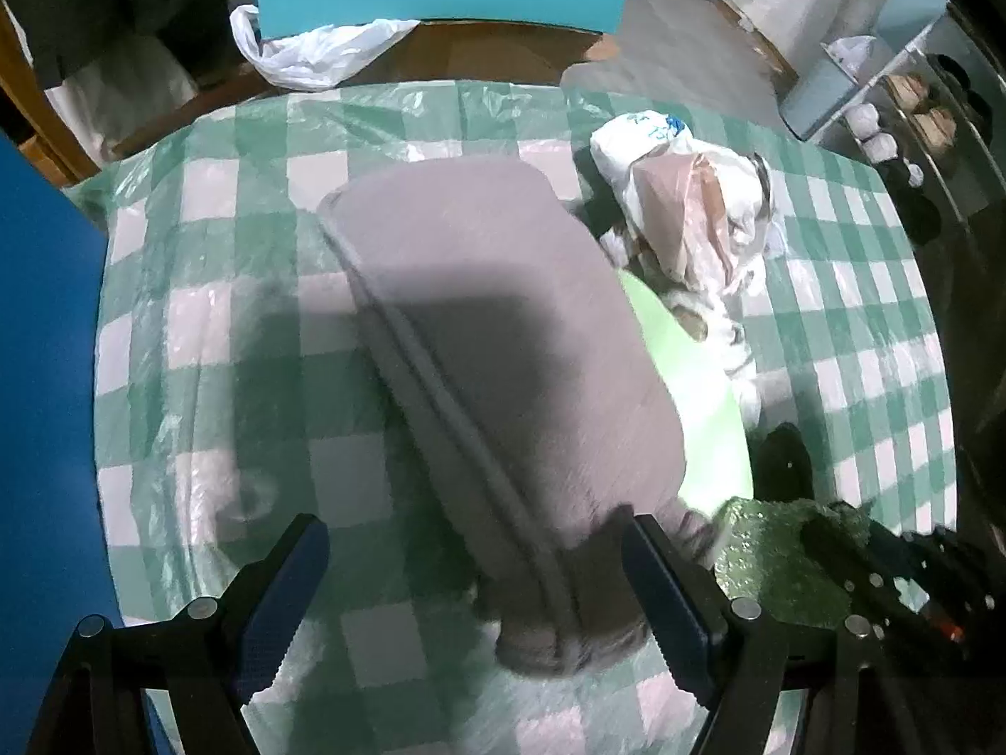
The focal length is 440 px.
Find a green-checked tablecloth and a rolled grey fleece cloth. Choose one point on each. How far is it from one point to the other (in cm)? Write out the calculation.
Green-checked tablecloth: at (219, 347), depth ~ 15.4 cm
Rolled grey fleece cloth: at (475, 362), depth ~ 14.1 cm
Gap across the image ~ 10.4 cm
Depth gap = 15.4 - 14.1 = 1.3 cm
Straight-line distance = sqrt(gap across the image**2 + depth gap**2) = sqrt(10.4**2 + 1.3**2) = 10.5 cm
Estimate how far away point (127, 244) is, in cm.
15.7
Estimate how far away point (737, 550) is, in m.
0.149
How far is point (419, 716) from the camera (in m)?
0.147
